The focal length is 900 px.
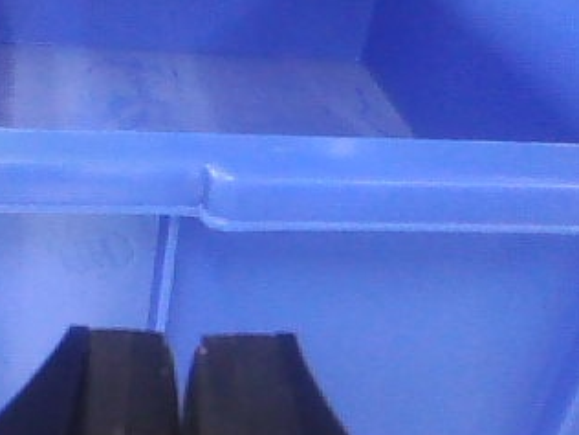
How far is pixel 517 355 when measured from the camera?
0.970ft

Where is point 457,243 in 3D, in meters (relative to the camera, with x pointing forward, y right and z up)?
(0.254, 0.044, -0.007)

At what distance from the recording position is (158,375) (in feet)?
0.350

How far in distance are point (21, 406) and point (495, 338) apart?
0.213 metres

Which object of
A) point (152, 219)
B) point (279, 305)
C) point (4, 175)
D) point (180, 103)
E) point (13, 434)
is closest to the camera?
point (13, 434)

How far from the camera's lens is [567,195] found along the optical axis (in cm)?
24.3

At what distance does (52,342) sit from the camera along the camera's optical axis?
0.254 metres

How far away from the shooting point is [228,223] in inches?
8.71

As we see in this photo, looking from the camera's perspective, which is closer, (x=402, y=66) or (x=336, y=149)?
(x=336, y=149)

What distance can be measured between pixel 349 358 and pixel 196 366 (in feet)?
0.583

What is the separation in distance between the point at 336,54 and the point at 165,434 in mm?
641

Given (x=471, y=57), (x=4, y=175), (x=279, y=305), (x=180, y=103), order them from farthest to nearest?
(x=180, y=103), (x=471, y=57), (x=279, y=305), (x=4, y=175)

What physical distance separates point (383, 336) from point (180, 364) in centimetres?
6.0

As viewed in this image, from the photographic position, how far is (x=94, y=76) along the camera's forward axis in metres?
0.630

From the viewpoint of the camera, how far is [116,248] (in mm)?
235

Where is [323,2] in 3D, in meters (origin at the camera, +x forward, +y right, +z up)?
(0.693, 0.025, 0.163)

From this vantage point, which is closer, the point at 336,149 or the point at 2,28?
the point at 336,149

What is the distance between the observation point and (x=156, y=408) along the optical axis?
10.1cm

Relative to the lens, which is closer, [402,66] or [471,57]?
[471,57]

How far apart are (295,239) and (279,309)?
2.7cm

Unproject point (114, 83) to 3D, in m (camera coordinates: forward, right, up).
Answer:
(0.623, -0.122, 0.094)

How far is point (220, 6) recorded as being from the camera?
0.676 meters
